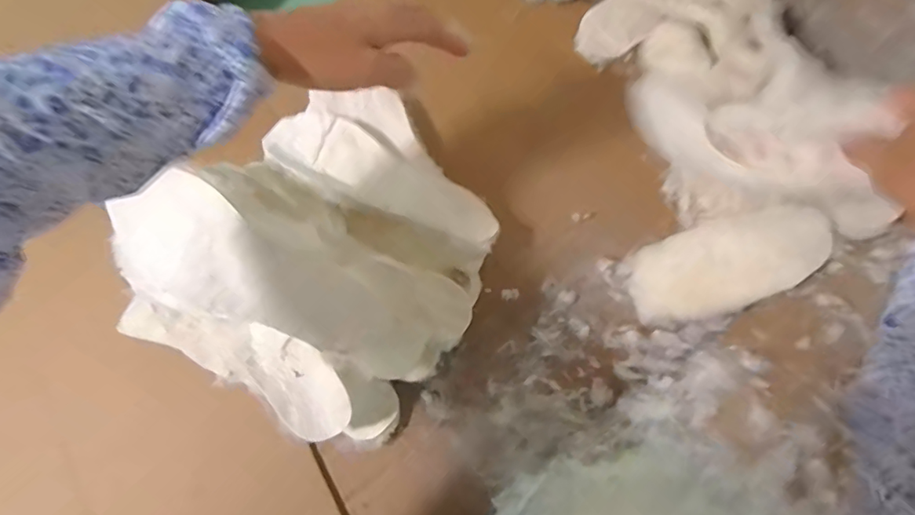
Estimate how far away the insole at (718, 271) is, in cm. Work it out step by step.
Edge pixels: (627, 290), (833, 238)
True span: about 20.9 cm
Span in the image = sqrt((833 - 627)^2 + (290 - 238)^2) = 212 px
Focal length: about 520 px
Depth = focal length * true span / span in the image = 520 * 20.9 / 212 = 51.3 cm
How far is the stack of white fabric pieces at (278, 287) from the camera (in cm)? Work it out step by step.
Edge pixels: (112, 237), (497, 237)
True span: about 36.5 cm
Span in the image = 497 - 112 = 385 px
Depth = focal length * true span / span in the image = 520 * 36.5 / 385 = 49.3 cm
